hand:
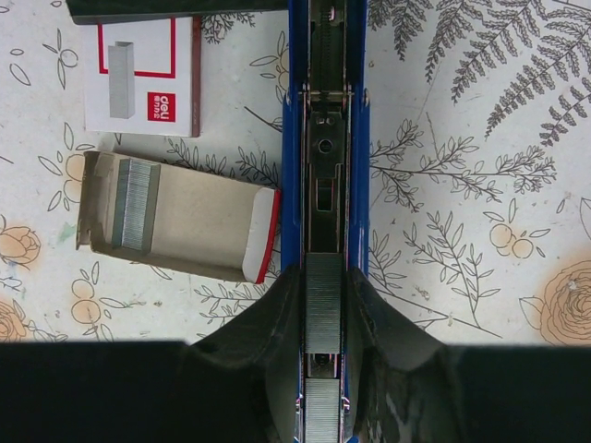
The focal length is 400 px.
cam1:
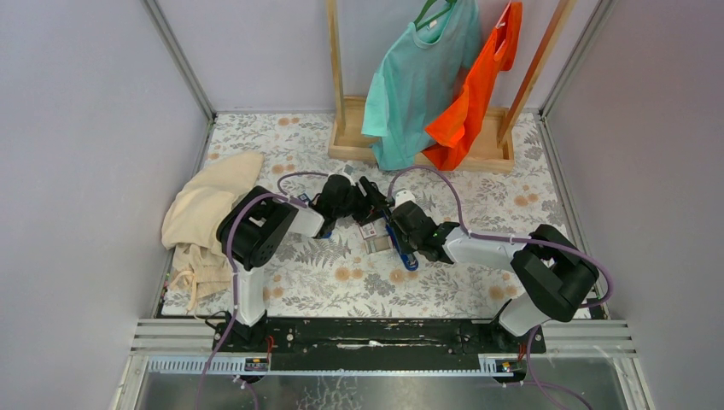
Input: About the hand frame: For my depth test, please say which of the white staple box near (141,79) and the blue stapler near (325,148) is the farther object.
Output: The white staple box.
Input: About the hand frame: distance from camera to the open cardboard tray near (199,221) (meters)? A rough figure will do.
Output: 0.16 meters.
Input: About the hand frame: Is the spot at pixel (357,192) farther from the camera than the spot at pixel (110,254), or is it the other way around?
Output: The spot at pixel (110,254).
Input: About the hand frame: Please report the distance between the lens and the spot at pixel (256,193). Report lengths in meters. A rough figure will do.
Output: 0.16 meters.
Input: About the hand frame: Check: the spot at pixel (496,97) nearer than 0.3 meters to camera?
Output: Yes.
